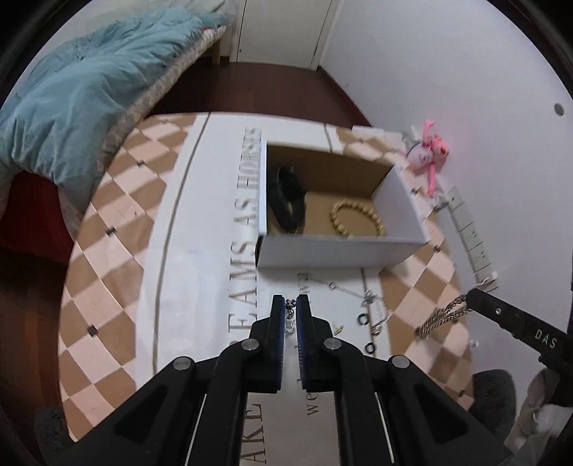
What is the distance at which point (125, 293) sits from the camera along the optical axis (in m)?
0.179

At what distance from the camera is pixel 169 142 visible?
0.956 ft

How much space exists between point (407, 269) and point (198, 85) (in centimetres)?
178.9

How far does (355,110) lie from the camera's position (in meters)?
1.341

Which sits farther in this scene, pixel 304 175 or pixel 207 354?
pixel 304 175

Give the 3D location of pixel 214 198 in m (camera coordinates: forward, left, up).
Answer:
(0.257, 0.091, 0.056)

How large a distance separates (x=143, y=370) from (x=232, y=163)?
0.279 meters

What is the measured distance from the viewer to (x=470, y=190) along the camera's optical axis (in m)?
0.614

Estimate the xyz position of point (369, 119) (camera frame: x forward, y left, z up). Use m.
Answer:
(1.225, -0.542, 0.827)

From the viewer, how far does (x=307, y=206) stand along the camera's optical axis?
27.8cm

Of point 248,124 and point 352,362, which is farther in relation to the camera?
point 248,124

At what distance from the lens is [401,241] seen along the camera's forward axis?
195 millimetres

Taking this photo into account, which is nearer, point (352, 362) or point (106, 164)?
point (352, 362)

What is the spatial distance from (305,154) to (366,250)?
0.127 metres

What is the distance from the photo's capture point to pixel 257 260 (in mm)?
212

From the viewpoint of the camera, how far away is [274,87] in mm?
1389

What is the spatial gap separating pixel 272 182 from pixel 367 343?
20.2cm
